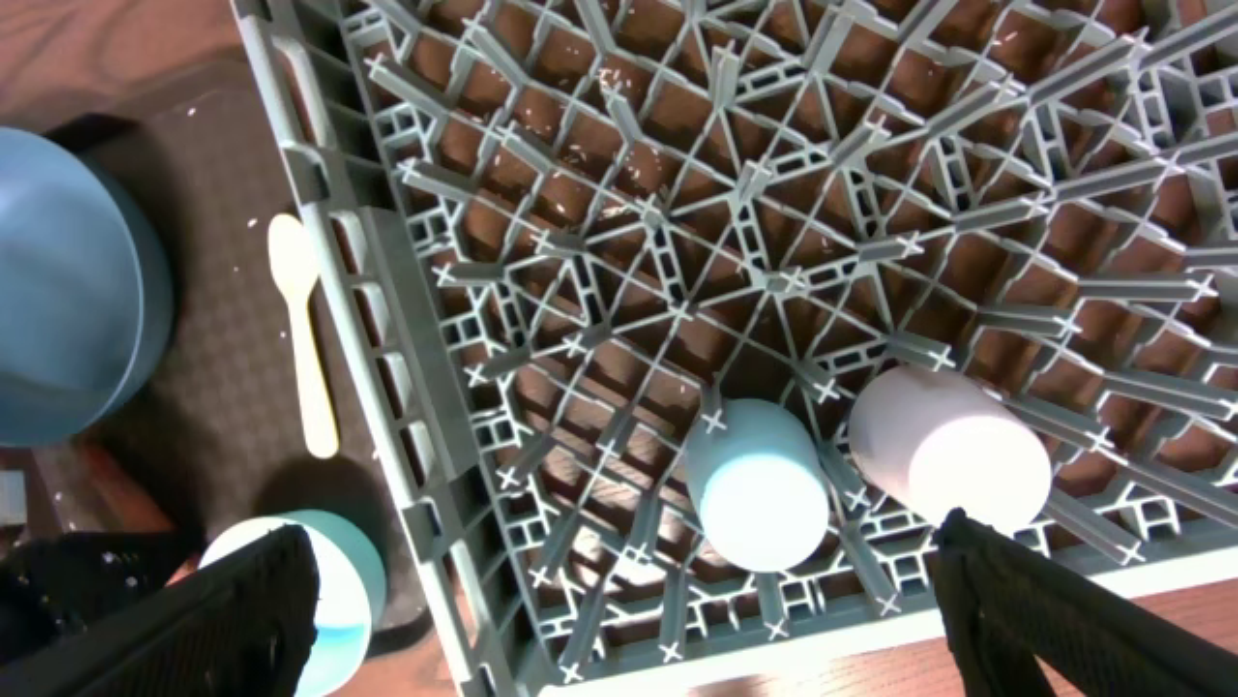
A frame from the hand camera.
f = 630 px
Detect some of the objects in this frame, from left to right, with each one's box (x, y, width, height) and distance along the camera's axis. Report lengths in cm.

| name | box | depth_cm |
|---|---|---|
| blue bowl | [0, 128, 174, 319] | 43.8 |
| dark brown placemat | [37, 62, 392, 592] | 43.7 |
| light blue cup | [201, 509, 186, 188] | 39.7 |
| gray dish rack | [234, 0, 1004, 695] | 32.3 |
| cream plastic spoon | [269, 215, 70, 244] | 40.6 |
| light blue cup | [685, 399, 145, 174] | 28.1 |
| pink cup | [849, 366, 203, 168] | 26.8 |

